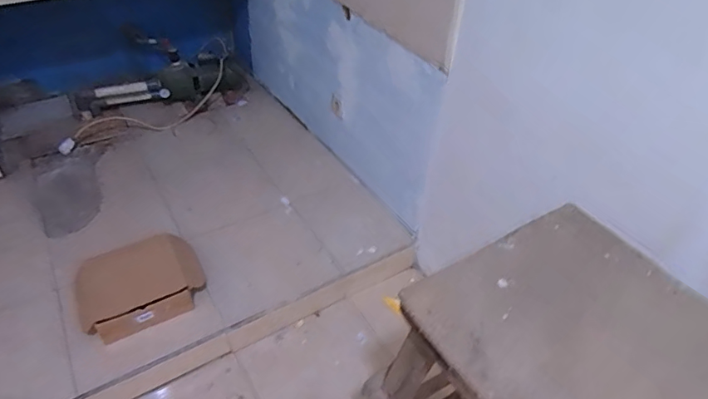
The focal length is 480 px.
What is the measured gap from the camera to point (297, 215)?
1.82 metres

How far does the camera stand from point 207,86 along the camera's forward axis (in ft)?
7.67

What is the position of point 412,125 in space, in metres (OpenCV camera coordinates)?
(0.189, -0.240, 1.534)

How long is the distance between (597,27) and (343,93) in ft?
3.08

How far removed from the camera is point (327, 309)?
157.0 cm

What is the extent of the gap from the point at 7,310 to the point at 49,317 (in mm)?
134

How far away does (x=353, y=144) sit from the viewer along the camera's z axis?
1923 mm

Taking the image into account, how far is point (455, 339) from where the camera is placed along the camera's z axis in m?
0.55

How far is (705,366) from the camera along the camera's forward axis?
0.53m

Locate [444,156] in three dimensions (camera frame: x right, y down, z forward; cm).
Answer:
(27.4, -13.0, 144.3)

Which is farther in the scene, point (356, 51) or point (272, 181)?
point (272, 181)

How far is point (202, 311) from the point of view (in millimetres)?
1473

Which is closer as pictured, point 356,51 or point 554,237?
point 554,237

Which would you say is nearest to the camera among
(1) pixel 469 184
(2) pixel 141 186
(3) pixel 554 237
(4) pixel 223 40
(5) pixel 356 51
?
(3) pixel 554 237

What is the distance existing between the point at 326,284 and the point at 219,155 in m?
0.90

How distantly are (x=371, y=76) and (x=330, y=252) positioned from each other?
62.7cm

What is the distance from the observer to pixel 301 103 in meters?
2.22

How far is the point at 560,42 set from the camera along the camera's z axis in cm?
115.5

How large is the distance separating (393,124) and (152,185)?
1.02 m

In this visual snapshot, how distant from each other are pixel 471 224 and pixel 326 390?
68.1 cm

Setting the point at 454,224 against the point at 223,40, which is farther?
the point at 223,40

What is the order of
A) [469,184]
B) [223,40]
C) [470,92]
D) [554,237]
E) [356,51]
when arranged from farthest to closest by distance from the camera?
[223,40] → [356,51] → [469,184] → [470,92] → [554,237]

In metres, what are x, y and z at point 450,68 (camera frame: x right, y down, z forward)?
(0.258, -0.349, 1.267)
